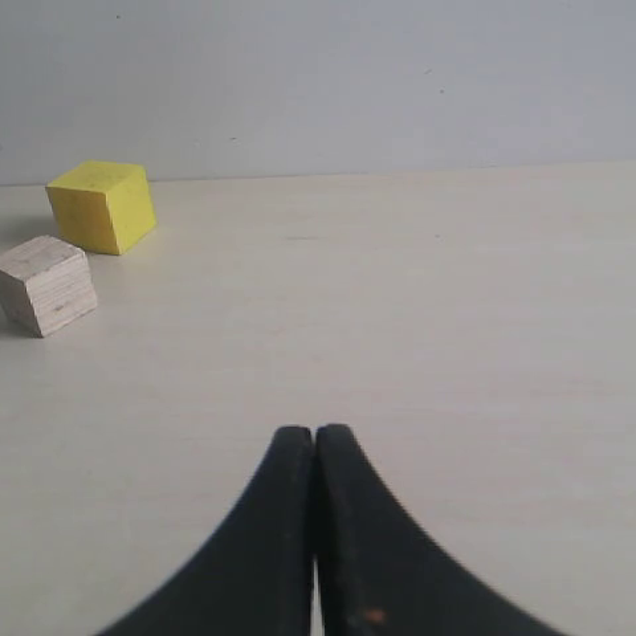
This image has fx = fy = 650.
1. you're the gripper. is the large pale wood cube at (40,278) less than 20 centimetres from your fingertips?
no
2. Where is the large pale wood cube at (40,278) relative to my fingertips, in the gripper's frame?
left: 18.1 centimetres, down: 7.7 centimetres and forward: 33.2 centimetres
